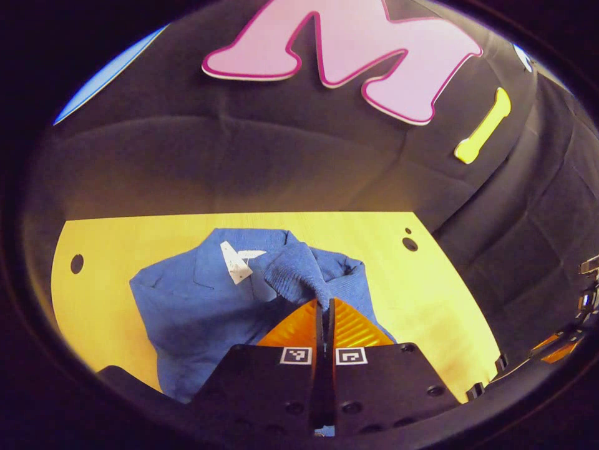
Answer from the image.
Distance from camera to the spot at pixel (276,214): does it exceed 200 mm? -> Yes.
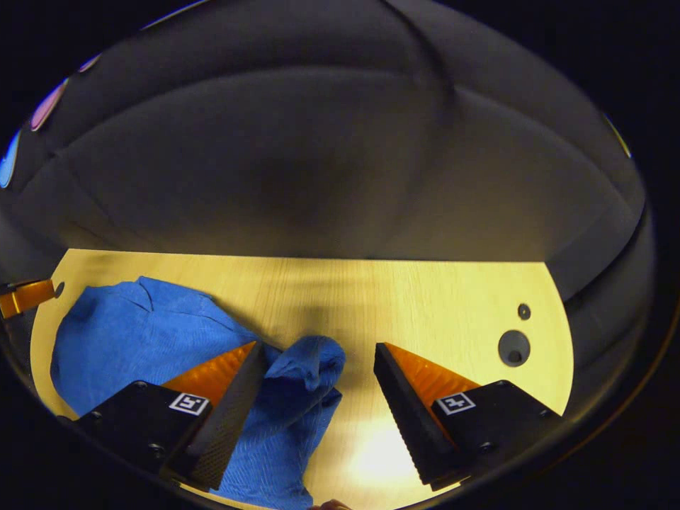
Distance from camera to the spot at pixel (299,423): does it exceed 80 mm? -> Yes.
